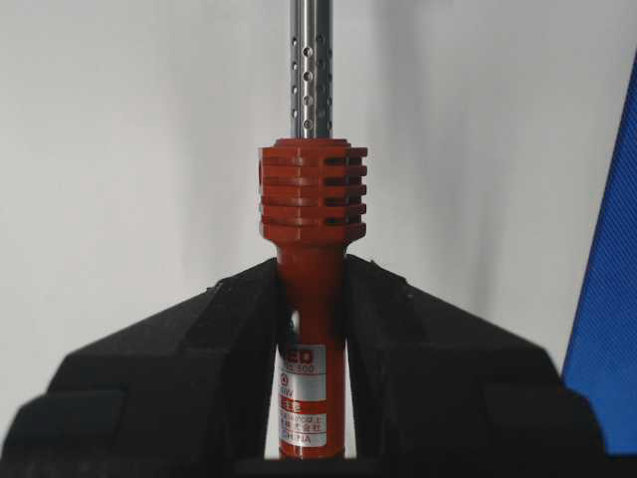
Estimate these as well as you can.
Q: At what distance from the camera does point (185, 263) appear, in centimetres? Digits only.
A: 23.1
